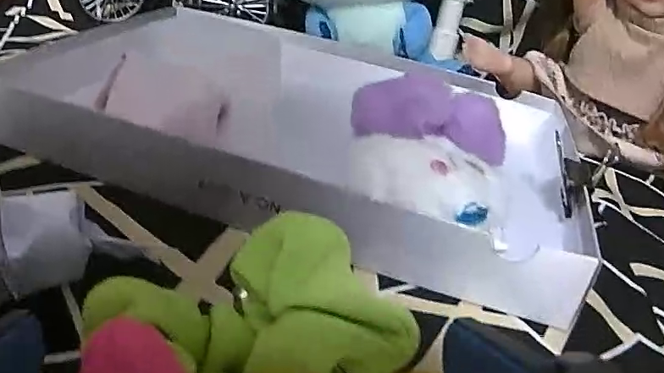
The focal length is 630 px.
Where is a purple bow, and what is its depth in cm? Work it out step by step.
Location: (413, 106)
Edge pixels: (353, 97), (503, 129)
Span in the image = √((503 − 353)² + (129 − 97)²) = 153 px
True span ≈ 7.6 cm
Distance from the camera = focal length × true span / span in the image = 630 × 7.6 / 153 = 31.3 cm
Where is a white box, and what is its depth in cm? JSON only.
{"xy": [309, 121], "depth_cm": 38.1}
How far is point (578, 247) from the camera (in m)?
0.247
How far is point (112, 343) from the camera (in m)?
0.134
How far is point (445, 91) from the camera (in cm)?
28.7
